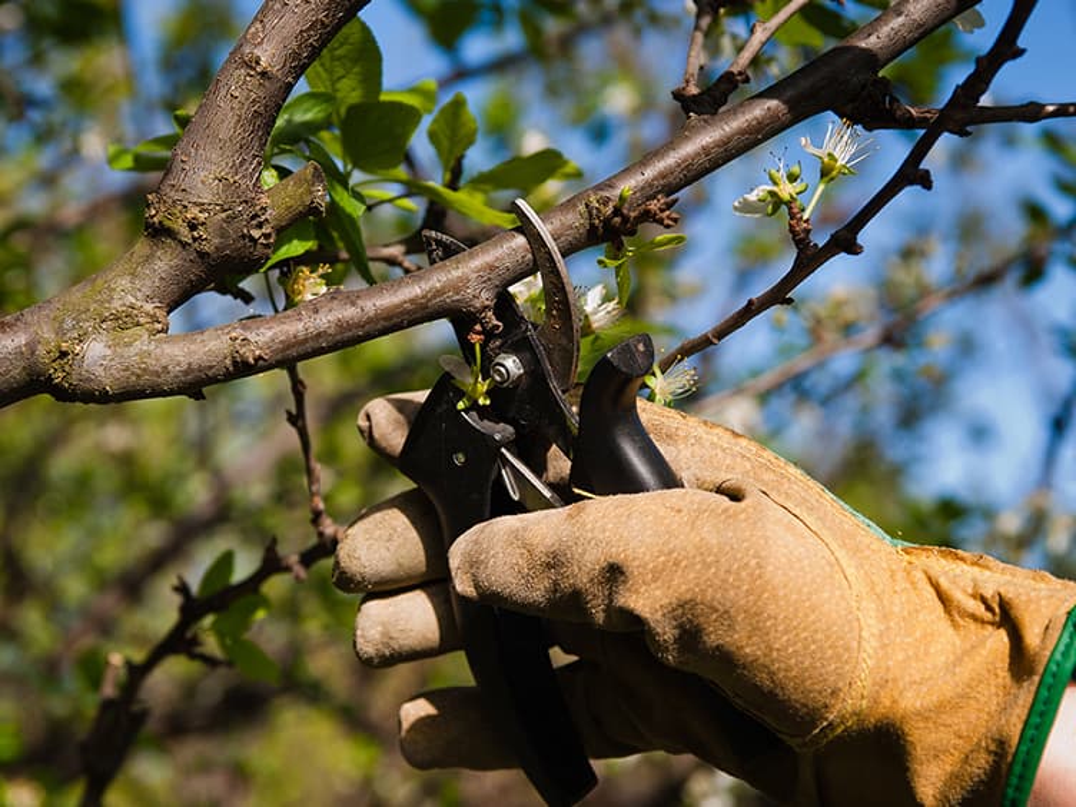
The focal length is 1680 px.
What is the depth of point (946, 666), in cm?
49.4
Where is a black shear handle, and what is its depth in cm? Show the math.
Position in the image: (618, 428)
Endpoints: (617, 492), (621, 342)
Span in the image = sqrt((621 - 617)**2 + (492 - 342)**2) = 150 px
Real span ~ 4.6 cm
Distance = focal length * real span / span in the image = 1680 * 4.6 / 150 = 51.5 cm
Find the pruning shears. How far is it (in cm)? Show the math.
Position in the image: (511, 482)
Endpoints: (528, 208), (541, 796)
Span in the image = sqrt((541 - 528)**2 + (796 - 208)**2) = 588 px
Real span ~ 18.8 cm
Distance = focal length * real span / span in the image = 1680 * 18.8 / 588 = 53.7 cm
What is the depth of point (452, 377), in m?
0.542
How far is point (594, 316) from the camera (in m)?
0.555
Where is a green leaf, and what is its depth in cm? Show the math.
Position in the image: (525, 172)
Endpoints: (464, 183), (574, 163)
Span in the image = sqrt((574 - 464)**2 + (183 - 163)**2) = 112 px
Real span ~ 3.9 cm
Distance = focal length * real span / span in the image = 1680 * 3.9 / 112 = 58.5 cm
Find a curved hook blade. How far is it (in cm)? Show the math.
Position in the image: (555, 299)
Endpoints: (521, 199), (570, 388)
Span in the image = sqrt((570 - 521)**2 + (388 - 199)**2) = 195 px
Real span ~ 6.0 cm
Distance = focal length * real span / span in the image = 1680 * 6.0 / 195 = 51.7 cm
